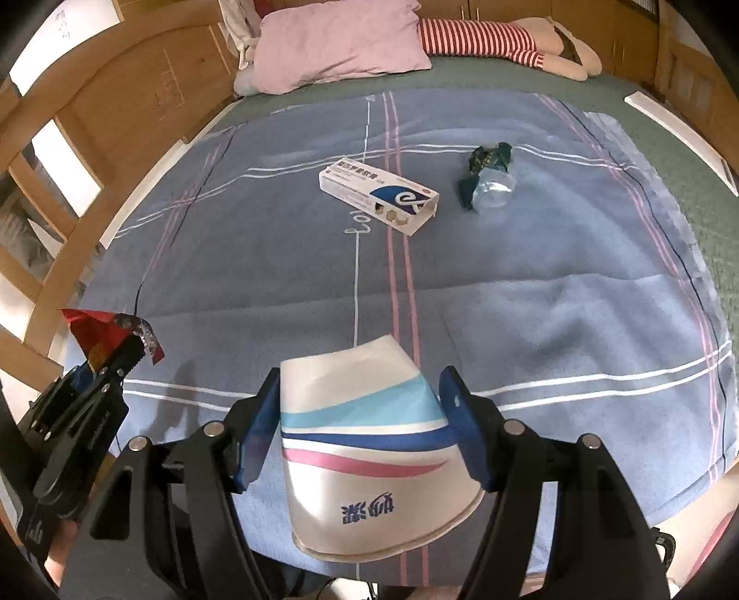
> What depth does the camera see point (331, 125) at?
41 centimeters
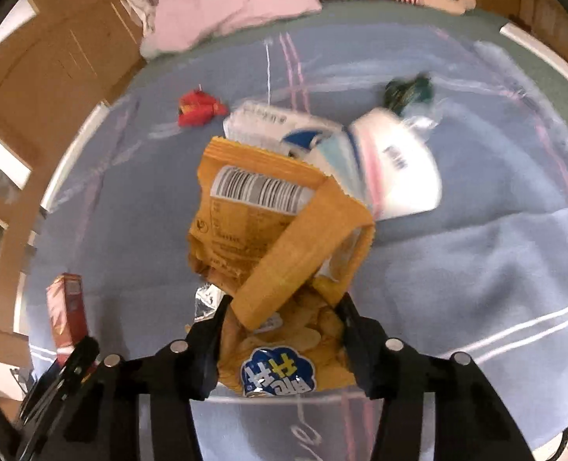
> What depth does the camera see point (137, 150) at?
33 centimeters
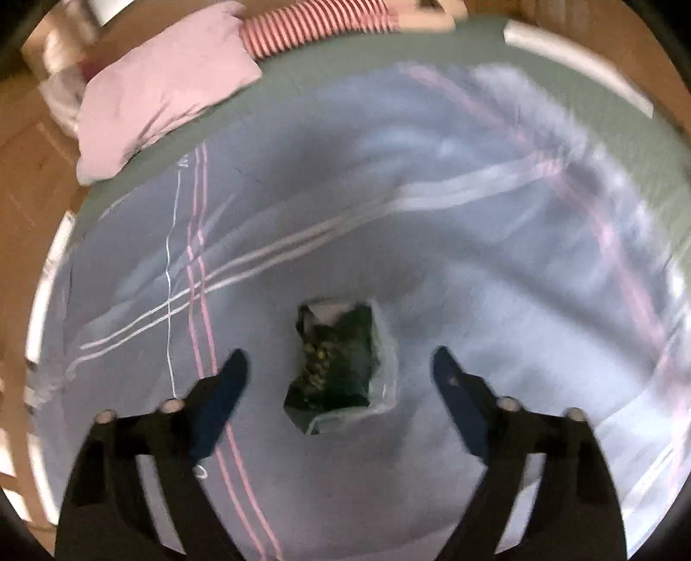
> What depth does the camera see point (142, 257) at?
23 centimeters
